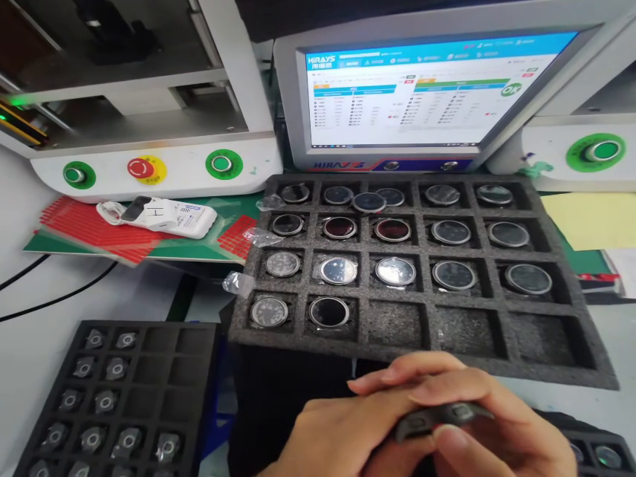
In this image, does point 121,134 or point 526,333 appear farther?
point 121,134

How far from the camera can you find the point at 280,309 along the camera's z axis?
0.272 meters

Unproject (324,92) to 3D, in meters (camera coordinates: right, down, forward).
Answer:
(0.006, -0.212, 0.266)

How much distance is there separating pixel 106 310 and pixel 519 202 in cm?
90.7

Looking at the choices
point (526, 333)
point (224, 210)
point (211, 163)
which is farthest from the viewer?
point (224, 210)

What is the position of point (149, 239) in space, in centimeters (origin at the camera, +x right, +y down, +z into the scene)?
(-27.9, 0.2, 36.2)

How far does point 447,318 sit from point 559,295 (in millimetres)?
122

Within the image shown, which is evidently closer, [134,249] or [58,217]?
[134,249]

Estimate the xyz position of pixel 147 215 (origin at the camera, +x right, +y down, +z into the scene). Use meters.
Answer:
(-0.250, -0.044, 0.322)

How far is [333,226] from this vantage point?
0.326 m

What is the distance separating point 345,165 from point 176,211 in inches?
11.02

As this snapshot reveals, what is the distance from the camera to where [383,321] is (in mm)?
276

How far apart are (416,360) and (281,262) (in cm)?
19.1

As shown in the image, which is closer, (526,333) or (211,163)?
(526,333)

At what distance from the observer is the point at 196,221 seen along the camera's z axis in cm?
33.9

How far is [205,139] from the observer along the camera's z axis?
1.118 feet

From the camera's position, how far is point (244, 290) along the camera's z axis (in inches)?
10.85

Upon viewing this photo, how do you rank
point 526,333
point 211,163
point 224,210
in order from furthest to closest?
1. point 224,210
2. point 211,163
3. point 526,333

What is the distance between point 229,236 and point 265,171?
145 mm

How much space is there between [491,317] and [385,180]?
0.254m

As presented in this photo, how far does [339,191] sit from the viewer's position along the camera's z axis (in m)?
0.356

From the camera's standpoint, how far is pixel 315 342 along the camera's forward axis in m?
0.251

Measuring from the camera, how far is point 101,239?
0.362 meters
